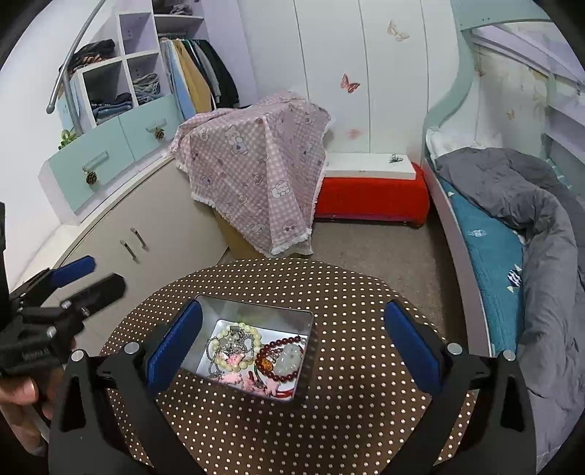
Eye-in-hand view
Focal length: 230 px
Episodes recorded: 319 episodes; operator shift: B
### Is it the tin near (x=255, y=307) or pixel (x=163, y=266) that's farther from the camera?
Looks like pixel (x=163, y=266).

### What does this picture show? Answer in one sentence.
A gripper with blue-tipped fingers reaches over a table with a dotted cloth, where a metal container of beads sits, in a room with a bed, wardrobe and shelves of clothes.

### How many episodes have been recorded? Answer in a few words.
319 episodes

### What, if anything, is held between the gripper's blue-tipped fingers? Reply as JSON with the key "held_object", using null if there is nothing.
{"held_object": null}

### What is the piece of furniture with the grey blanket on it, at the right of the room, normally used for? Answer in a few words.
Sleeping or resting

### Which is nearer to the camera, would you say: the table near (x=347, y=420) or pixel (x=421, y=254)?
The table near (x=347, y=420) is in front.

